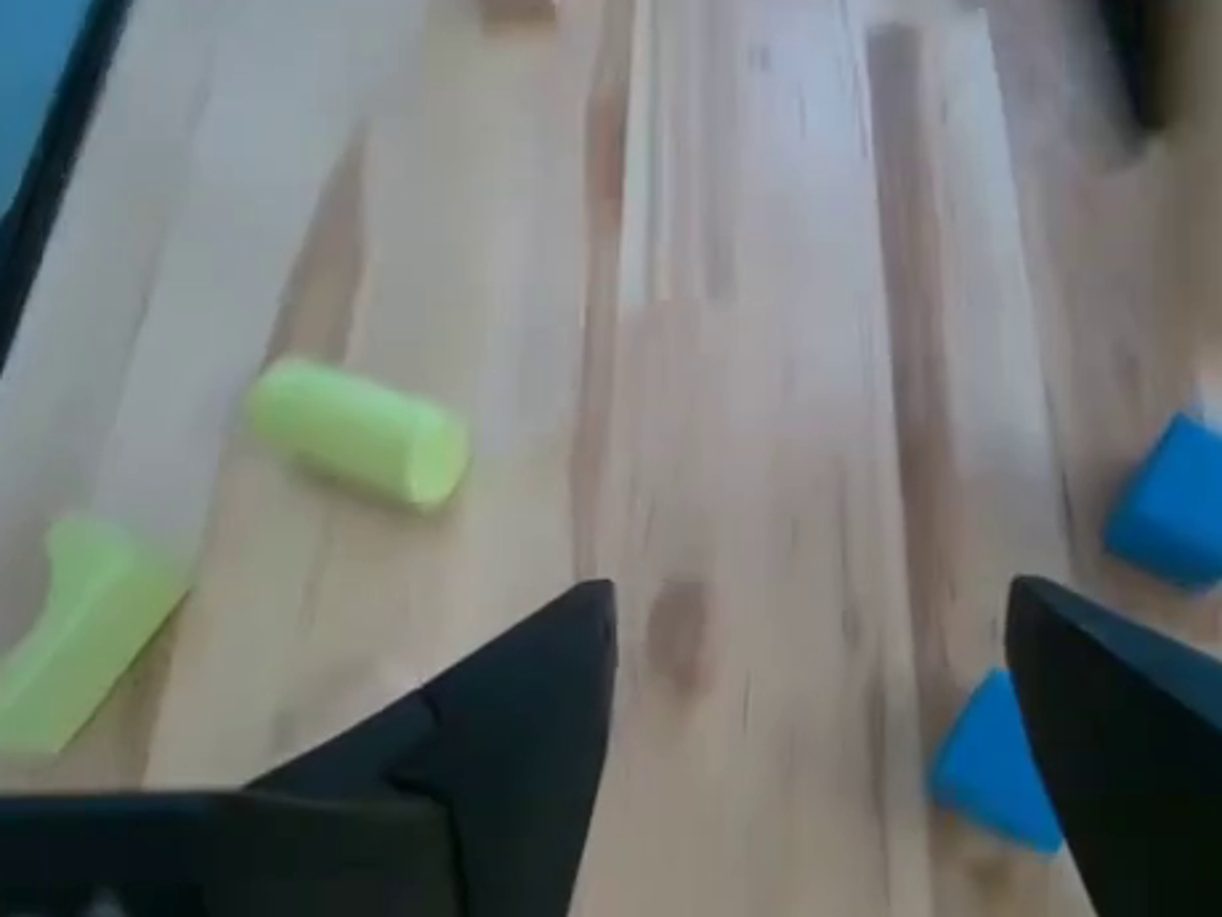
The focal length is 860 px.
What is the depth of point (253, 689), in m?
0.251
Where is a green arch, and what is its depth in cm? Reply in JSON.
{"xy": [46, 639], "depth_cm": 23.2}
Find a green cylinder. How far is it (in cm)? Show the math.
Position in the image: (362, 431)
Edge pixels: (253, 388), (462, 472)
Span in pixels = √((462 − 253)² + (472 − 388)²) = 225 px
Real span ≈ 6.8 cm
Depth = focal length × real span ÷ span in pixels = 860 × 6.8 ÷ 225 = 26.0 cm
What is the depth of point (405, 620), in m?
0.254
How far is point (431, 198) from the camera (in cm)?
31.2
